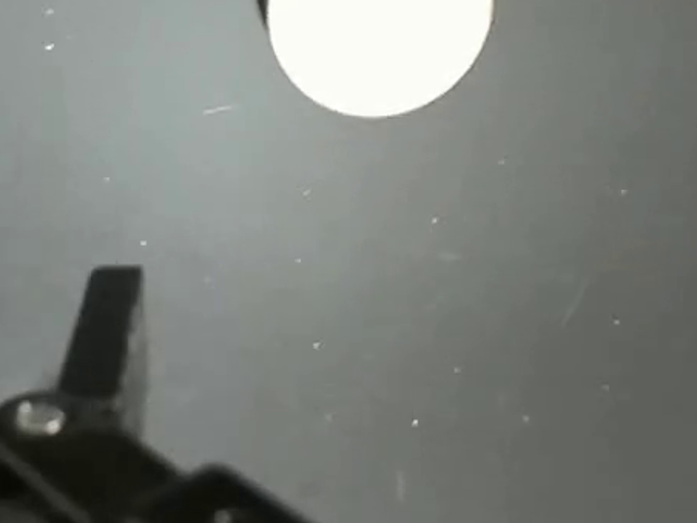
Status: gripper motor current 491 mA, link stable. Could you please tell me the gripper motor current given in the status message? The gripper motor current is 491 mA.
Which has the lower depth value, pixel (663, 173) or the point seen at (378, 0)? point seen at (378, 0)
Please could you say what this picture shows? The picture shows a speckled grey surface with a bright white rounded shape at the top and a dark gripper-like mechanism in the lower left corner.
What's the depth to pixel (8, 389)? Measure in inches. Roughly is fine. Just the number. 18
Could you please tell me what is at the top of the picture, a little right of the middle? It is a bright white, rounded shape that is partly cut off by the top edge of the picture.
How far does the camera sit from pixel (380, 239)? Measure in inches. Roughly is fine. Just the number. 18
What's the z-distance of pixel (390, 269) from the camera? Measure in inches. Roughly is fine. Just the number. 18
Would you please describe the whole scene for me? A plain grey surface dotted with small pale specks and a few faint scratch-like marks fills most of the view. A bright white rounded shape is cut off at the top edge, and dark parts that look like a gripper reach in from the lower left.
